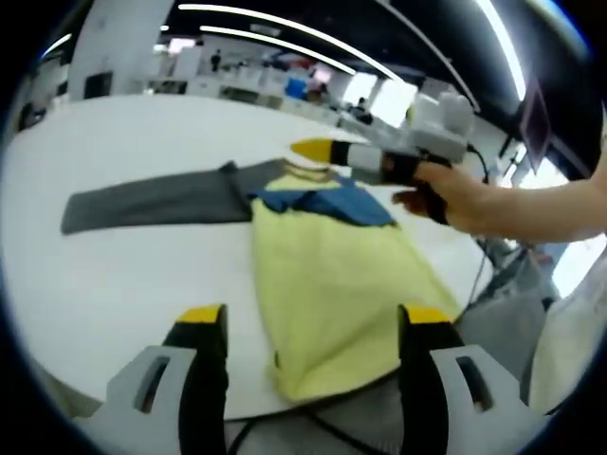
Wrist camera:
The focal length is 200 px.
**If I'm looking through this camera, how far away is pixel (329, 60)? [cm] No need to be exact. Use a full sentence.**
Measured from the camera, pixel (329, 60) is 511 centimetres away.

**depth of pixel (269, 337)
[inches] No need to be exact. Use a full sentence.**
From the lens, pixel (269, 337) is about 6 inches away.

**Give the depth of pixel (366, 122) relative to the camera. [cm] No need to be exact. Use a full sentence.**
The camera sees pixel (366, 122) at a depth of 291 centimetres.

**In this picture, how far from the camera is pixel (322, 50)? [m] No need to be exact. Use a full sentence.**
In this image, the depth of pixel (322, 50) is roughly 4.70 metres.

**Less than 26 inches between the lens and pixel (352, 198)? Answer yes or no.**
yes

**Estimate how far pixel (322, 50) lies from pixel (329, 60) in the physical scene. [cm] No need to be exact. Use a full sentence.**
Measured point to point, pixel (329, 60) and pixel (322, 50) are 47 centimetres apart.

